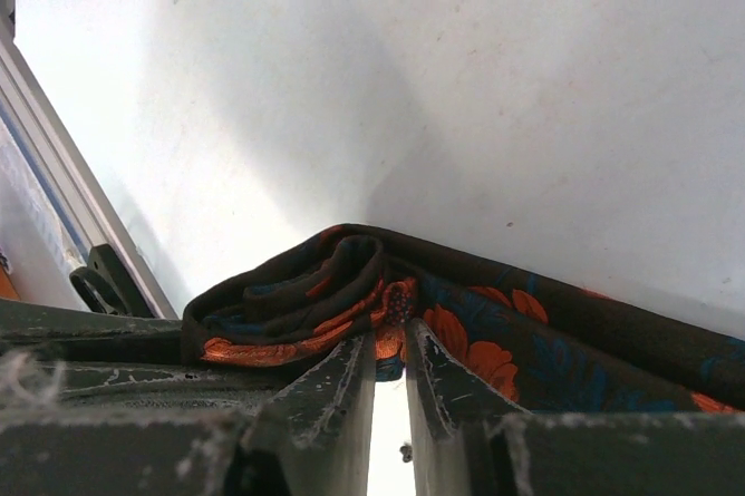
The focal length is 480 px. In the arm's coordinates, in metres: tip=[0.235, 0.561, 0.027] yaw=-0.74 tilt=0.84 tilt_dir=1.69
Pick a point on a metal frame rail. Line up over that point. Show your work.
Metal frame rail: at (70, 164)
Spot straight below the gripper: (415, 309)
Error right in the picture ≈ -0.281 m
Error up in the picture ≈ 0.021 m
Picture right, in the arm's axes = (cos(yaw), sin(yaw)) = (cos(-0.74), sin(-0.74)) = (0.738, -0.674)
Picture up, in the arm's axes = (-sin(yaw), cos(yaw)) = (0.674, 0.738)
Move = error right × picture right + error up × picture up = -0.281 × (0.738, -0.674) + 0.021 × (0.674, 0.738) = (-0.193, 0.205) m
Target = tip + move = (0.235, 0.561) + (-0.193, 0.205) = (0.042, 0.766) m
Length of the move = √((-0.193)² + 0.205²) = 0.282 m
Lined up to begin with (within 0.02 m)? 0.282 ≥ 0.02, so no
